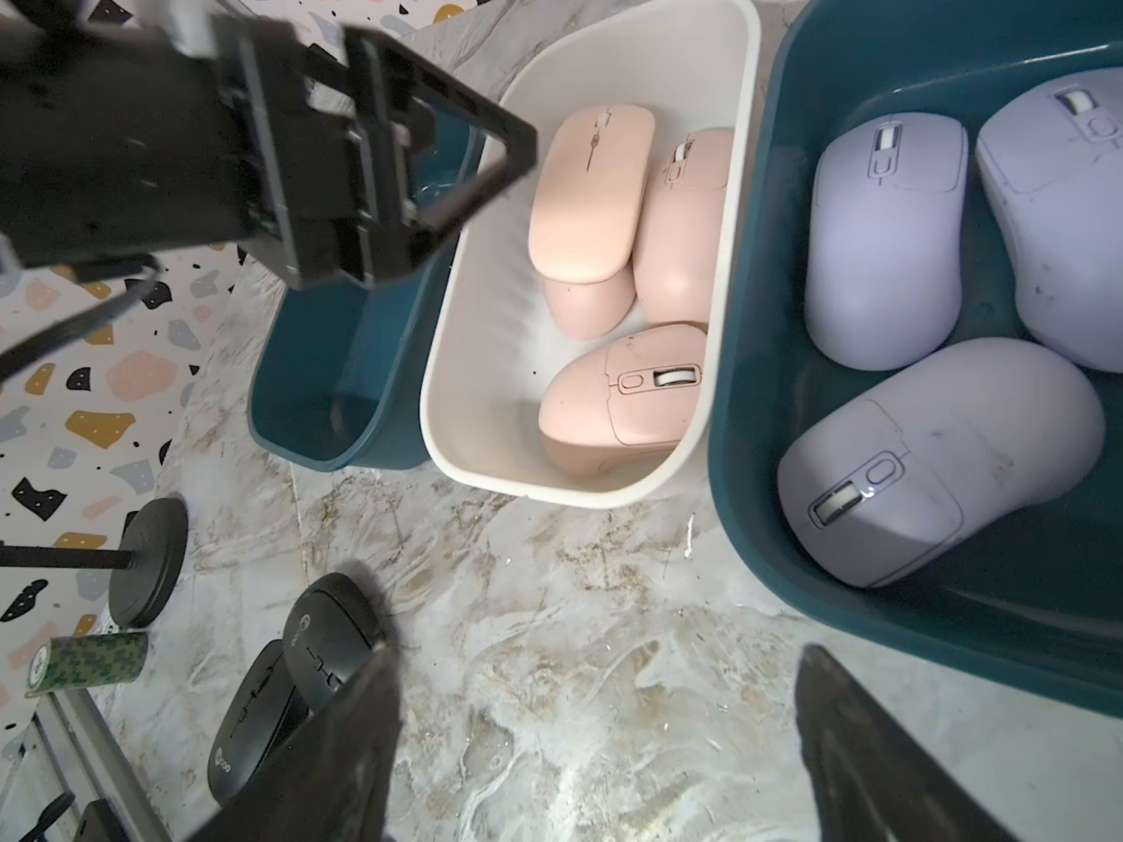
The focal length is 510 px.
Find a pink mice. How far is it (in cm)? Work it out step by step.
Location: (617, 407)
Edges: (609, 343), (646, 455)
Size in pixels = √((646 − 609)² + (455 − 343)²) = 118 px
Real size ≈ 5.5 cm
Depth = focal length × real size / size in pixels = 510 × 5.5 / 118 = 23.8 cm
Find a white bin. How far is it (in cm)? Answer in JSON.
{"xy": [667, 57], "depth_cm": 28.3}
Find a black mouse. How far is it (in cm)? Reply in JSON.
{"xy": [331, 627], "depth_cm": 31.3}
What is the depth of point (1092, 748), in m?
0.158
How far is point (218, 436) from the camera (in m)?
0.516
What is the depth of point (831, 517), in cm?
18.6
